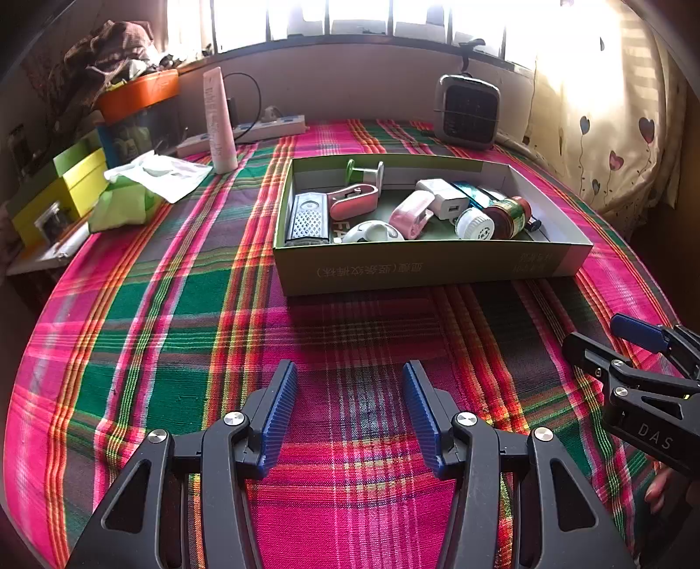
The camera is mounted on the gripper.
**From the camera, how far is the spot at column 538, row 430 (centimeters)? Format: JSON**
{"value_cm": 6.3}

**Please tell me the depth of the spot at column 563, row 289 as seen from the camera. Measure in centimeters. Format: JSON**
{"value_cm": 16.5}

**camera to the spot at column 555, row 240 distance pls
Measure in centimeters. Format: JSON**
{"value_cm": 19.4}

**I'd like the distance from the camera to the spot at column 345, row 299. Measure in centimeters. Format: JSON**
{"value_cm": 15.8}

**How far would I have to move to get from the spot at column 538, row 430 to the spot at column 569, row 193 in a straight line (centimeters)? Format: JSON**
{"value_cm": 44.5}

